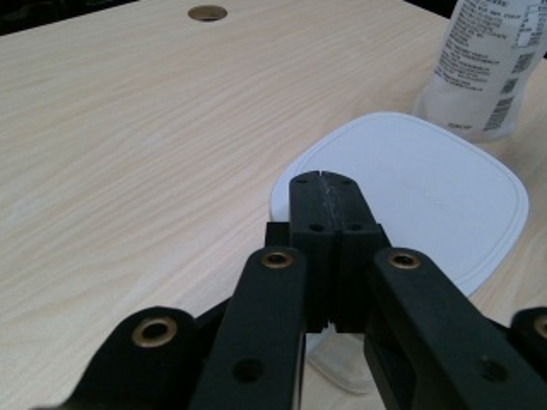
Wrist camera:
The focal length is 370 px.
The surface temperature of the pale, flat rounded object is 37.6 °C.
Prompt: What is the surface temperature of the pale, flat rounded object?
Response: 37.6 °C

Prompt: depth of the point @ [421, 187]
Tell me briefly.
Response: 4.7 in.

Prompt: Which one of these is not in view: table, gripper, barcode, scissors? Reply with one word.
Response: Scissors

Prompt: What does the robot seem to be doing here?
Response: It seems to be reaching toward the pale, rounded flat object on the table.

Prompt: What is the distance between the camera and the spot at pixel [260, 222]? Tell me briefly.
Response: Close to 10.3 in.

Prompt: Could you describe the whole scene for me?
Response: A black gripper with its jaws closed reaches over a light wood-grain tabletop. Below it lies a flat, pale plate-like object with rounded corners, with a clear piece partly hidden near the jaws. A translucent container with printed text and barcodes stands at the upper right, and a round hole is visible in the table near the top.

